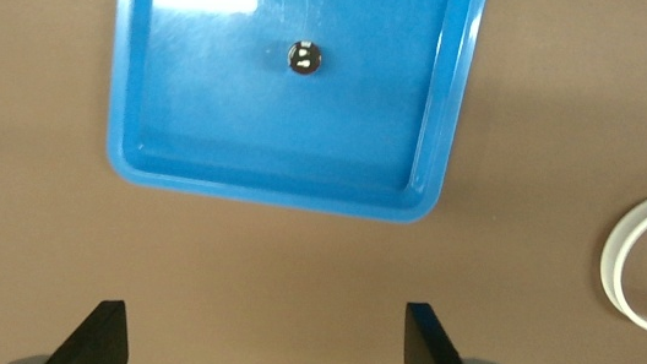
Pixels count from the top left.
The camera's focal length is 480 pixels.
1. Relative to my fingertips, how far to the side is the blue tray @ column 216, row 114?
0.071 m left
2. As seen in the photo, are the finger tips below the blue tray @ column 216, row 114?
yes
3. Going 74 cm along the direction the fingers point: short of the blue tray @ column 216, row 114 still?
no
